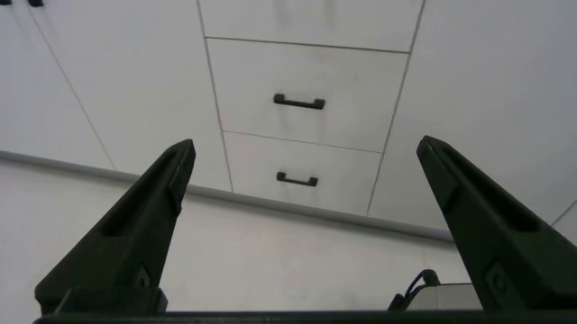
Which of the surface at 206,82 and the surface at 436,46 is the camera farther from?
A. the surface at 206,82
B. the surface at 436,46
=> A
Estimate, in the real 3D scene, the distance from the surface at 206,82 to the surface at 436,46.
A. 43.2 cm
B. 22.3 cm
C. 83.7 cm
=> A
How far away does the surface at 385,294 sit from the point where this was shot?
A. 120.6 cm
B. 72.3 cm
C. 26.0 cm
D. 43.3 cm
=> B
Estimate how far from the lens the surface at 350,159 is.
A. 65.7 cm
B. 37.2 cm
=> A
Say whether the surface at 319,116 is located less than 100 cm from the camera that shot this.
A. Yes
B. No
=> A
